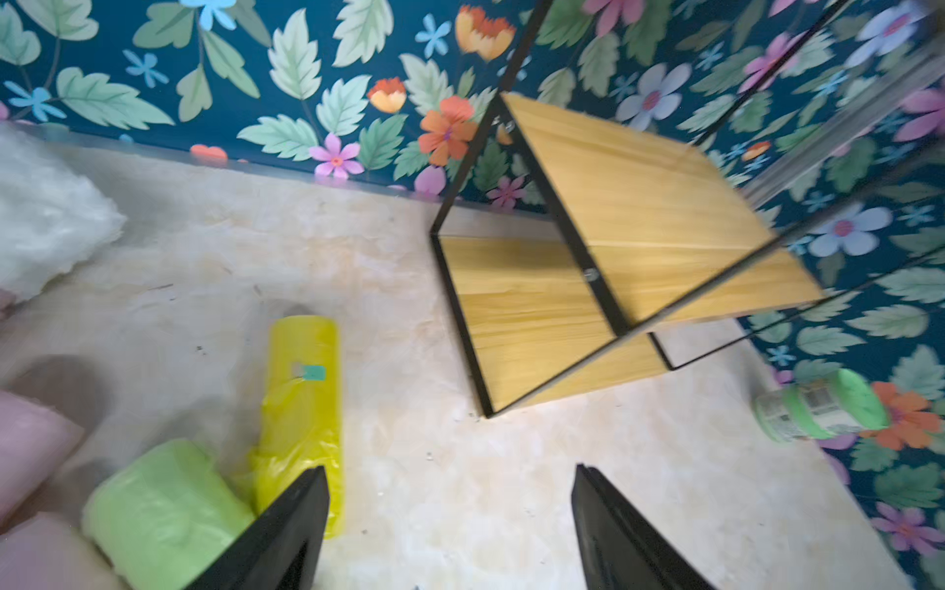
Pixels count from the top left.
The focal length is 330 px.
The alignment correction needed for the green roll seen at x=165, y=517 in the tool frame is 0.146 meters left and 0.079 meters down.
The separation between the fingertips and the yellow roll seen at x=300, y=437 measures 0.151 meters.
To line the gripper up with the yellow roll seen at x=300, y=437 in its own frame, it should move 0.098 meters left and 0.078 meters down.
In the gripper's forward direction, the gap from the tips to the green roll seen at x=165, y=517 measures 0.039 meters.
